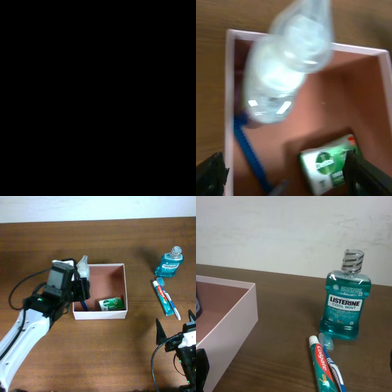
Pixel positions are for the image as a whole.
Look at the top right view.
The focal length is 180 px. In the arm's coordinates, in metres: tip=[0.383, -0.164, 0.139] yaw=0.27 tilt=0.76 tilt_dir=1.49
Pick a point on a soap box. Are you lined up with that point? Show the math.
Soap box: pixel (326, 169)
Spot straight below the gripper: (250, 150)
Offset right in the image ≈ 0.097 m
Offset up in the image ≈ -0.023 m
Image right, in the arm's axes = (cos(yaw), sin(yaw)) = (cos(0.27), sin(0.27)) = (0.964, 0.267)
Image up, in the arm's axes = (-sin(yaw), cos(yaw)) = (-0.267, 0.964)
Move = offset right × image right + offset up × image up = 0.097 × (0.964, 0.267) + (-0.023) × (-0.267, 0.964) = (0.100, 0.004) m
Target = tip + move = (0.383, -0.164) + (0.100, 0.004) = (0.483, -0.160) m
Length of the move = √(0.100² + 0.004²) = 0.100 m
Lined up (within 0.02 m)? 0.100 ≥ 0.02, so no
